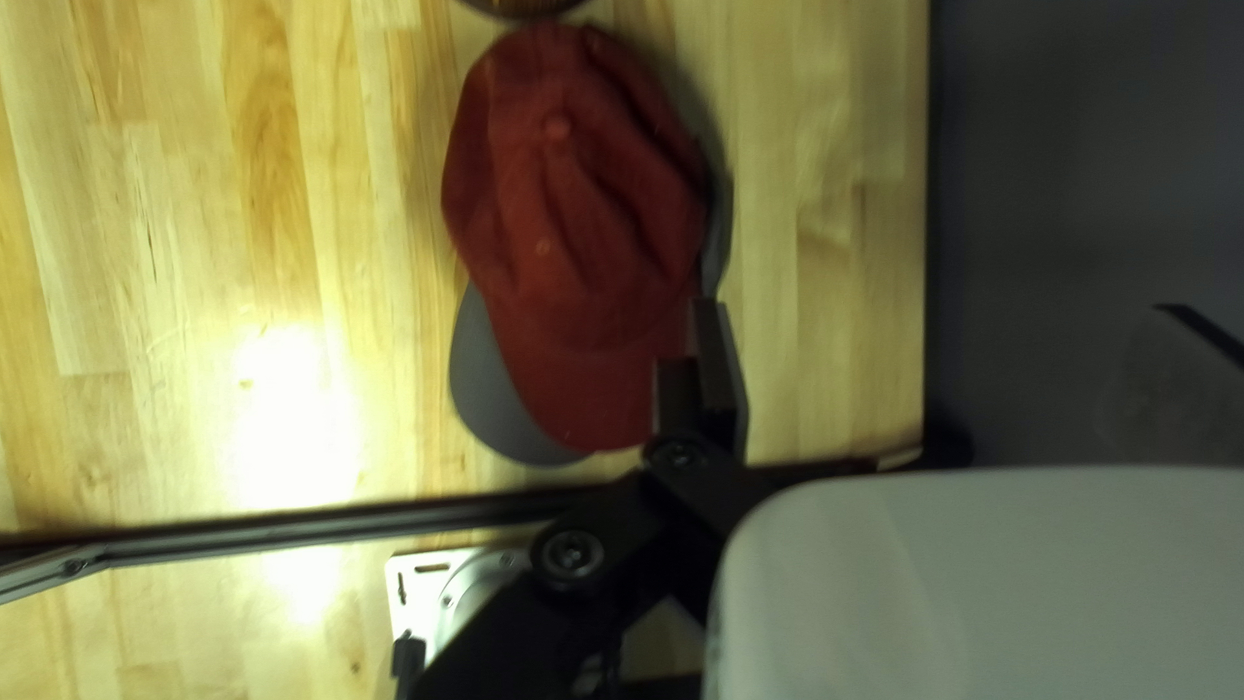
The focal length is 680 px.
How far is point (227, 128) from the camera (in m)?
0.49
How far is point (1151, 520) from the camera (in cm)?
7.1
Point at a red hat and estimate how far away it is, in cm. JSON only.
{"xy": [572, 188], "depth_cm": 38.7}
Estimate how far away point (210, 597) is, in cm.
53.5
